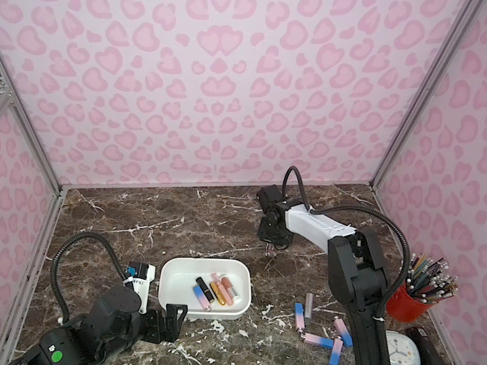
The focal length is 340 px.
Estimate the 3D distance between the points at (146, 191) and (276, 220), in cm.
57.1
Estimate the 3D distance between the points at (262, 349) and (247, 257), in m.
0.28
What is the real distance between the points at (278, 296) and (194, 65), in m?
0.70
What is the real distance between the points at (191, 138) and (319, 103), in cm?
41.7
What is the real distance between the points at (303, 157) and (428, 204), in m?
0.41
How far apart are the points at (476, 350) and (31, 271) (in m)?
1.27
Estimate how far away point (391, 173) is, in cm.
119.7
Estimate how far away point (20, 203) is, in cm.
106.8
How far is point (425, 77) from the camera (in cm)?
95.6
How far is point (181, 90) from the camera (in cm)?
100.1
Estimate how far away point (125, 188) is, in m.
1.25
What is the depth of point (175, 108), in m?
1.04
